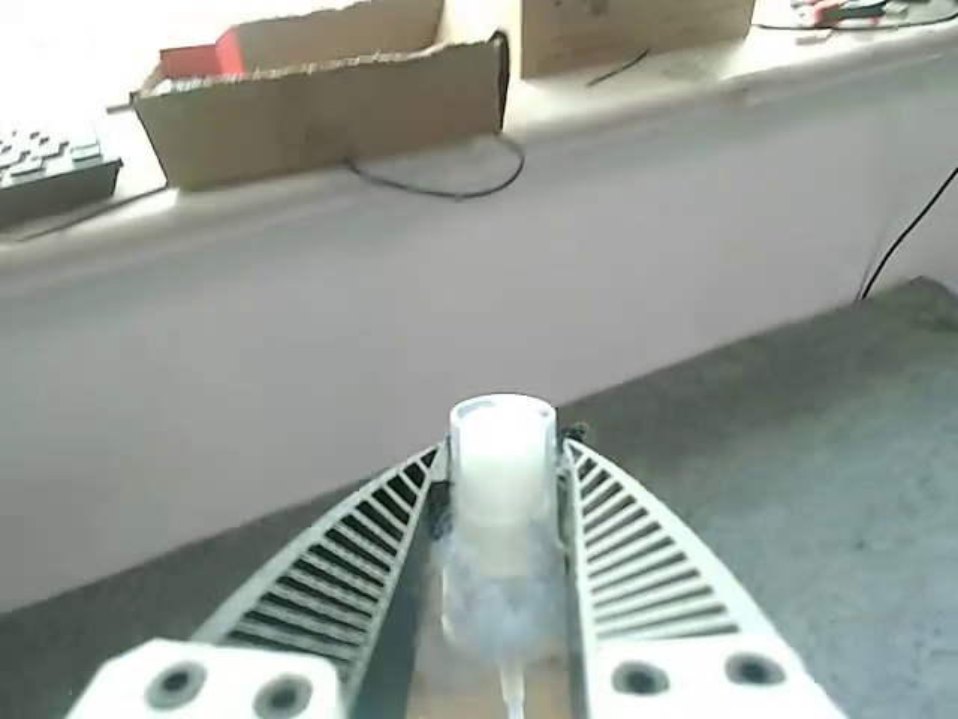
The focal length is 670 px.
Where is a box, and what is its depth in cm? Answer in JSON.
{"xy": [361, 81], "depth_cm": 33.3}
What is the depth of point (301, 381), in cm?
47.4
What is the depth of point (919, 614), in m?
0.425
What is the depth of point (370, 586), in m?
0.097
